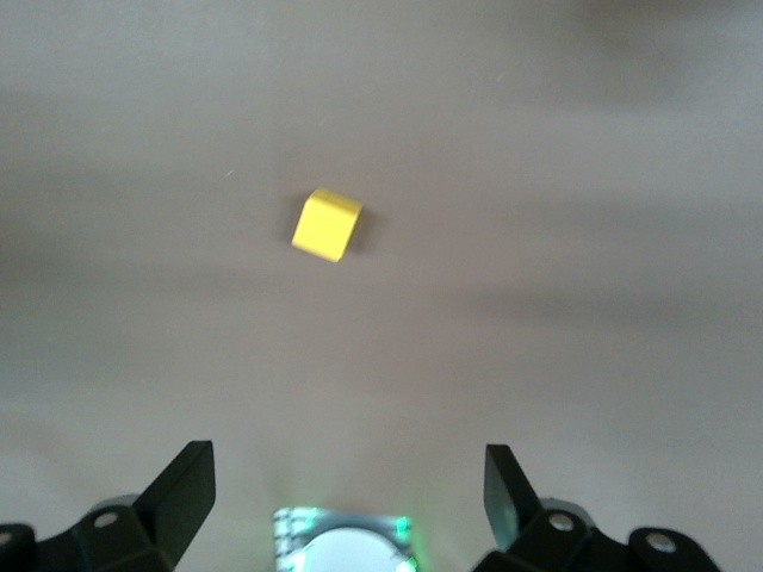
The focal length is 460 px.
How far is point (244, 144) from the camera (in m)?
0.469
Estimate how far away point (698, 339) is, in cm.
52.6
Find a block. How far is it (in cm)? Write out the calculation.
Location: (329, 213)
Edges: (314, 254), (338, 194)
Span in the image = √((338 − 314)² + (254 − 194)²) = 65 px
True span ≈ 6.7 cm
Depth = focal length × true span ÷ span in the image = 460 × 6.7 ÷ 65 = 47.4 cm
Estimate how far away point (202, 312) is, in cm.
55.0
